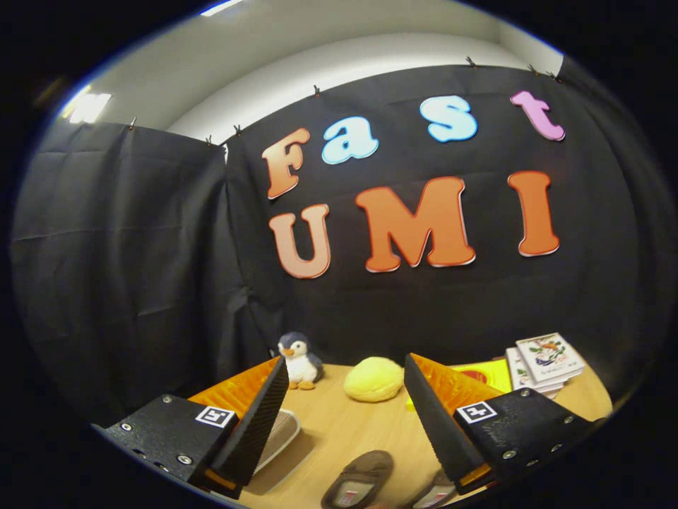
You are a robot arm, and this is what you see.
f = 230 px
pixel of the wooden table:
(341, 431)
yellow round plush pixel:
(373, 379)
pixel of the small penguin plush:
(300, 360)
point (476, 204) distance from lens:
64.5 cm.
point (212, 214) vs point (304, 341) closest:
Point (304, 341).
